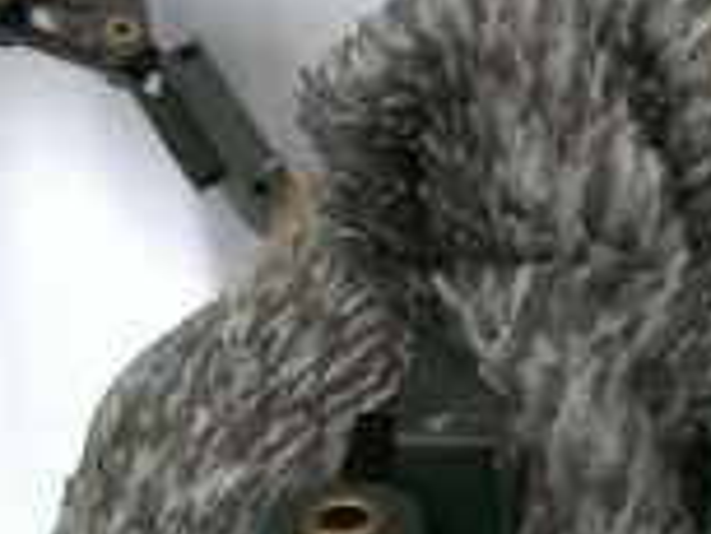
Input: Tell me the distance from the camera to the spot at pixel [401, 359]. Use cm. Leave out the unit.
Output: 9.4
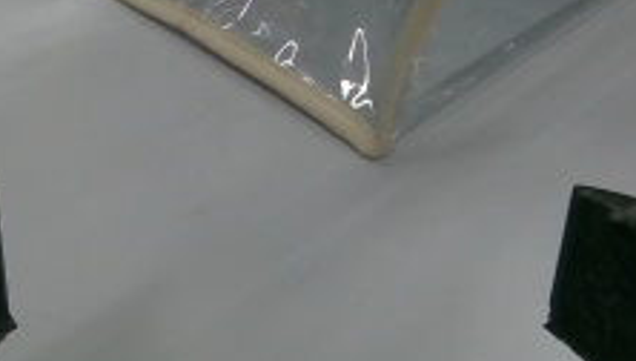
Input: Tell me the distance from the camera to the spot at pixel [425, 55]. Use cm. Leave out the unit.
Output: 27.8
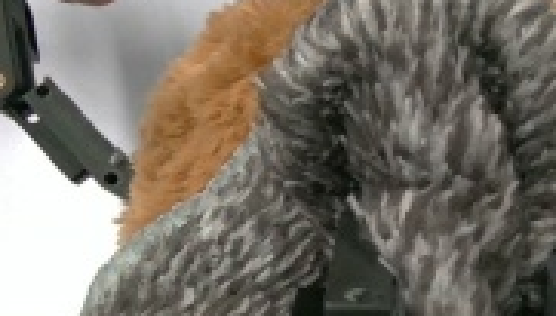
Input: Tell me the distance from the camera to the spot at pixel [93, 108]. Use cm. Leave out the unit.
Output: 31.3
